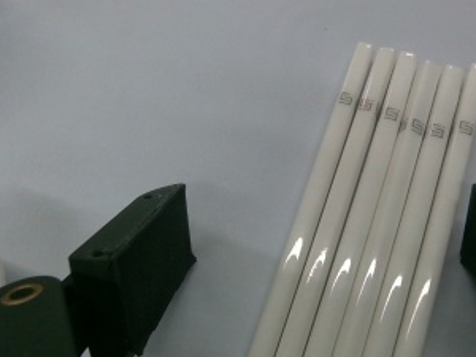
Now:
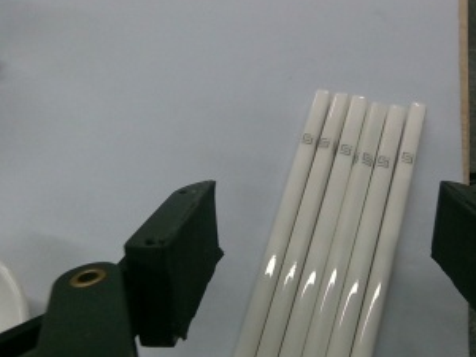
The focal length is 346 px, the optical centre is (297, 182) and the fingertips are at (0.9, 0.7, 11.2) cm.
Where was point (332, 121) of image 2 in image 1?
[375, 80]
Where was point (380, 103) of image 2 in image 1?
[433, 63]
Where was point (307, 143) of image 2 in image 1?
[345, 104]
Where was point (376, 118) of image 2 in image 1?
[429, 79]
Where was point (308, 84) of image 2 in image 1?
[347, 37]
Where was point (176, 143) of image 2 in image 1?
[187, 100]
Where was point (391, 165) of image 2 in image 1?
[445, 135]
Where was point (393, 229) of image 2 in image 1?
[447, 211]
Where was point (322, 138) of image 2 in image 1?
[363, 99]
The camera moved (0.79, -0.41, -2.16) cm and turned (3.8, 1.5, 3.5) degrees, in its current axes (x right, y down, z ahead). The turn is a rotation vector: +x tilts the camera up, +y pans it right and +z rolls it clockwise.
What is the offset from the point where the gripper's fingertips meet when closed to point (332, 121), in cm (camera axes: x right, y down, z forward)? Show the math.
Same point in image 1: (375, 80)
Lens distortion: small
With the camera's turn undone = (375, 80) rotated by (-3.8, -1.5, -3.5) degrees = (359, 101)
Shift in x = 359 - 332 = 27 px
Pixels from centre = 359 - 297 = 62 px
Depth = (focal length · move right - pixels from centre · move ahead) / shift = (346 · 0.79 - 62 · (-2.16)) / 27 = (273.34 - (-133.92)) / 27 = 407.26 / 27 = 15.1 cm
Right of the camera = (x - centre x) · depth / focal length = (332 - 297) · 15.1 / 346 = 1.5 cm
Down from the camera = (y - centre y) · depth / focal length = (121 - 182) · 15.1 / 346 = -2.7 cm
Offset = (right, down, depth) - fingertips = (1.5, -2.7, 15.1) - (0.9, 0.7, 11.2) = (0.6, -3.4, 3.9) cm
If I closed now, would that point be between the fingertips? no
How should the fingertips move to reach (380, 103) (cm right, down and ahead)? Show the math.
Same point in image 1: (433, 63)
Lens distortion: small
With the camera's turn undone = (433, 63) rotated by (-3.8, -1.5, -3.5) degrees = (413, 82)
Shift in x = 413 - 380 = 33 px
Pixels from centre = 413 - 297 = 116 px
Depth = (focal length · move right - pixels from centre · move ahead) / shift = (346 · 0.79 - 116 · (-2.16)) / 33 = (273.34 - (-250.56)) / 33 = 523.9 / 33 = 15.9 cm
Right of the camera = (x - centre x) · depth / focal length = (380 - 297) · 15.9 / 346 = 3.8 cm
Down from the camera = (y - centre y) · depth / focal length = (103 - 182) · 15.9 / 346 = -3.6 cm
Offset = (right, down, depth) - fingertips = (3.8, -3.6, 15.9) - (0.9, 0.7, 11.2) = (2.9, -4.3, 4.7) cm
If I closed now, would that point be between the fingertips? no
